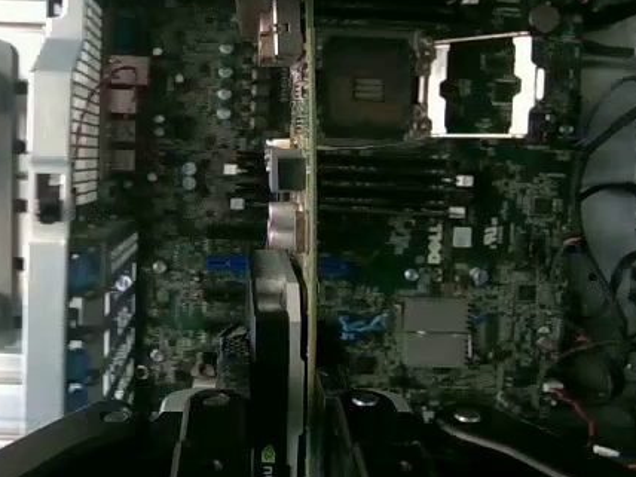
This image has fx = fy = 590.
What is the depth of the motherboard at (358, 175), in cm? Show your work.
Actual span ~ 29.6 cm
Edge pixels: (112, 170), (567, 181)
Apparent span = sqrt((567 - 112)**2 + (181 - 170)**2) = 455 px
Depth = focal length * actual span / apparent span = 590 * 29.6 / 455 = 38.4 cm
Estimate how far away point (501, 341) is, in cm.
38.7
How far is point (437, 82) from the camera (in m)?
0.368
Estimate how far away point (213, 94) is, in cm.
37.5
